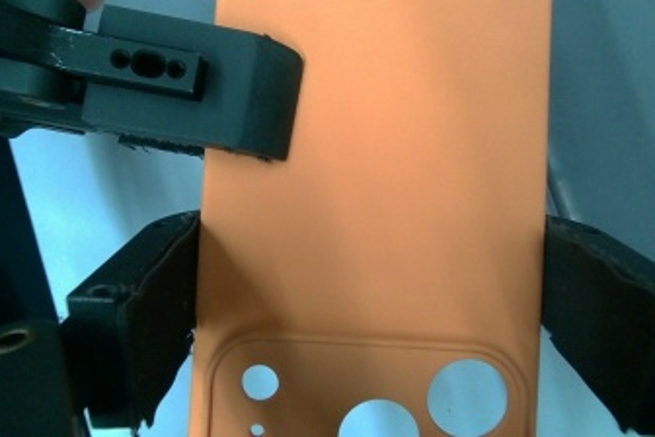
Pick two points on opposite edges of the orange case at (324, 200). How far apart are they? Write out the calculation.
Real span ≈ 6.6 cm
Opposite edges: (203, 195), (542, 210)
Span in the image = √((542 - 203)² + (210 - 195)²) = 339 px
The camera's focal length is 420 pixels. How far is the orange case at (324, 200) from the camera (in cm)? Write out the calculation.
Depth = focal length · real span / span in the image = 420 · 6.6 / 339 = 8.2 cm
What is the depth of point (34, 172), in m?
0.194
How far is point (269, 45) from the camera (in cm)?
8.5
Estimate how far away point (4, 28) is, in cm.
6.4
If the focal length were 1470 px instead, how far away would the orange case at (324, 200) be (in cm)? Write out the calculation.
Depth = focal length · real span / span in the image = 1470 · 6.6 / 339 = 28.6 cm
